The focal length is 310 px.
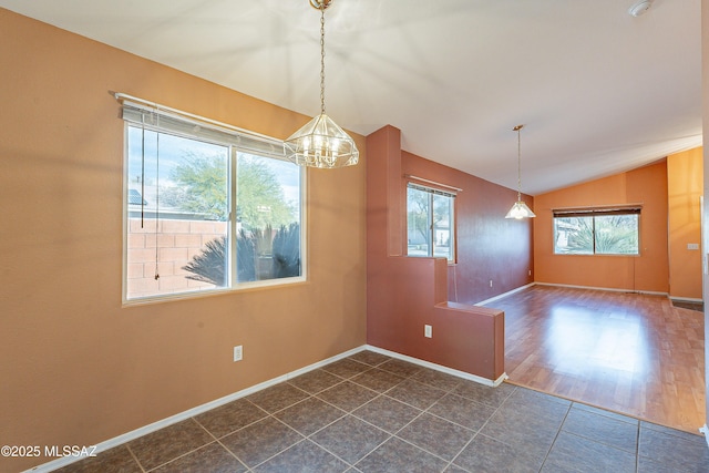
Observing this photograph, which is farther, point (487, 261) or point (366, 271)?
point (487, 261)

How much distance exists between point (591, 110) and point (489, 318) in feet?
9.11

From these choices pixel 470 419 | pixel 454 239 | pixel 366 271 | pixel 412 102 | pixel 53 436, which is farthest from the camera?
pixel 454 239

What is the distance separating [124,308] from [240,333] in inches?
33.4

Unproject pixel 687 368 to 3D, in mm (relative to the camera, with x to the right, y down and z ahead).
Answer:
(3319, 1314, 3133)

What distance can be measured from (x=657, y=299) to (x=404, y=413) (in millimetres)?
7393

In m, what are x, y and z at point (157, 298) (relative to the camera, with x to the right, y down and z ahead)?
(-1.35, 0.43, 2.16)

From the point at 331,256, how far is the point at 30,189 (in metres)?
2.26

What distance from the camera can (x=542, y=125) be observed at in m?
3.86

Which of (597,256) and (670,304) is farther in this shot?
(597,256)

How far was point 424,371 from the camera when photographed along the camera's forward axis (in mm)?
3072

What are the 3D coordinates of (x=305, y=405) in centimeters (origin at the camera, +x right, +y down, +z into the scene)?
(-38, 131, 243)

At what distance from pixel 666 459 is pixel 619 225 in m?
7.52

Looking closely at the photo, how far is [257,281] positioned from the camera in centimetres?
276

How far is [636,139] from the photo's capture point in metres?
4.87

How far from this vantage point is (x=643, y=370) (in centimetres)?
310

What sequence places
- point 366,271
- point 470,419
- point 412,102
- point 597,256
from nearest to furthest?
point 470,419
point 412,102
point 366,271
point 597,256

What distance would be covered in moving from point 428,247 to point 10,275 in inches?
171

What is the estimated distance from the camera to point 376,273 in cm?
363

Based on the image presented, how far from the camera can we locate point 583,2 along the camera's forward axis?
2002 millimetres

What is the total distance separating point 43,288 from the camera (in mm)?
1719

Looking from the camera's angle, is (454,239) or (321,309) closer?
(321,309)

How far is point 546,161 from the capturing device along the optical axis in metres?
5.39
